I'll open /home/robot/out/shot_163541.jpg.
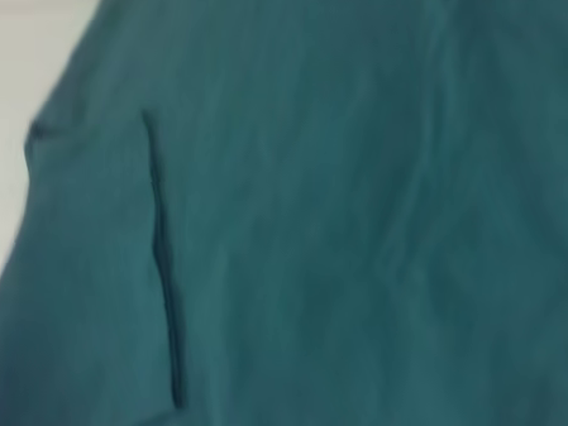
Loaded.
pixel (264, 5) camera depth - 44 cm
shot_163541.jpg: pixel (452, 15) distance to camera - 37 cm
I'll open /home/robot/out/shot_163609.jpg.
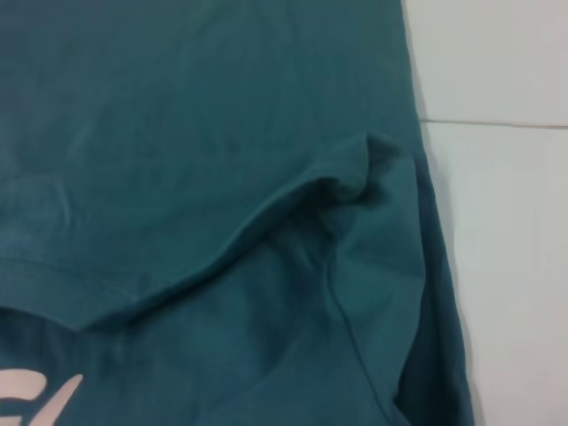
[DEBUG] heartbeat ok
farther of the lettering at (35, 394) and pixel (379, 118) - pixel (379, 118)
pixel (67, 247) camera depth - 30 cm
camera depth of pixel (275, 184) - 31 cm
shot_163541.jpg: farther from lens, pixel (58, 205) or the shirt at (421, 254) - pixel (58, 205)
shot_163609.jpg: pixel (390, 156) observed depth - 28 cm
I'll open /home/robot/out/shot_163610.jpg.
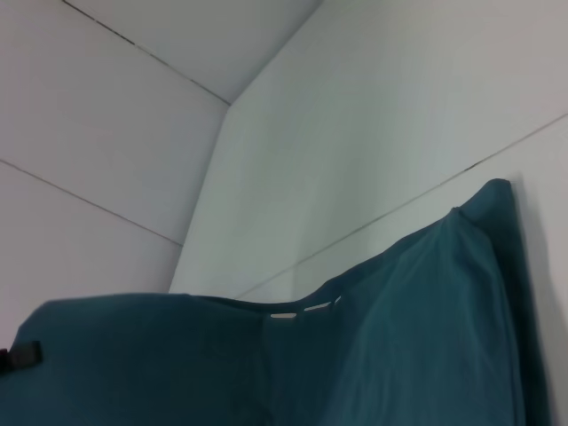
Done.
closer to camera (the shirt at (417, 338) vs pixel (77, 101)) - the shirt at (417, 338)
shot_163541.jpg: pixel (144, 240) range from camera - 42 cm
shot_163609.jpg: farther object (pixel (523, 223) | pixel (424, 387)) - pixel (523, 223)
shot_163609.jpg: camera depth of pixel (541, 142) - 30 cm
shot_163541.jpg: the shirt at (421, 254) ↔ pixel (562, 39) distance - 11 cm
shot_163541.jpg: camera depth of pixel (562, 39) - 33 cm
